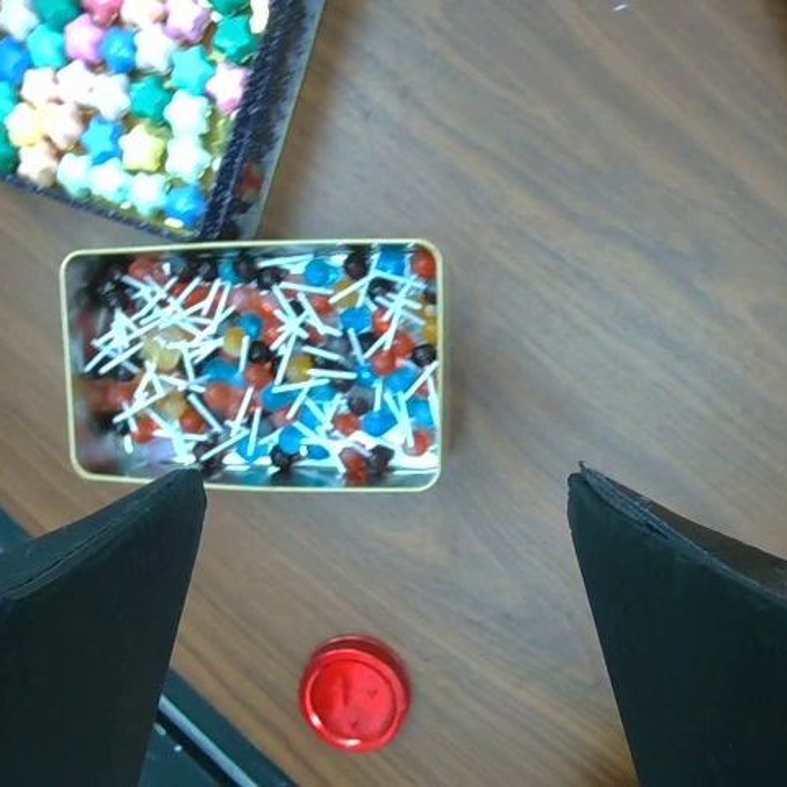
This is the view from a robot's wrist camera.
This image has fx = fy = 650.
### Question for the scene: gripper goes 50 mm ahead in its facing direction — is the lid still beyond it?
Nope.

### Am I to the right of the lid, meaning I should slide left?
Yep.

